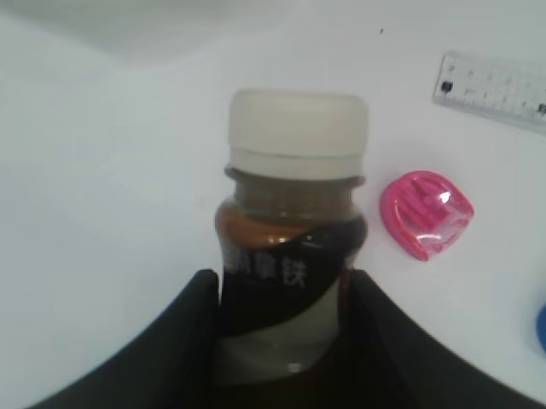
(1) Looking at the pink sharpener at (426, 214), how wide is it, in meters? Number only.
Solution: 0.041
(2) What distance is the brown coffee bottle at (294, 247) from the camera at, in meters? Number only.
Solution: 0.091
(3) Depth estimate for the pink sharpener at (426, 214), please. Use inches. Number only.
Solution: 8.1
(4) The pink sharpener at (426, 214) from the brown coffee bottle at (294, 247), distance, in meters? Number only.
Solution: 0.134
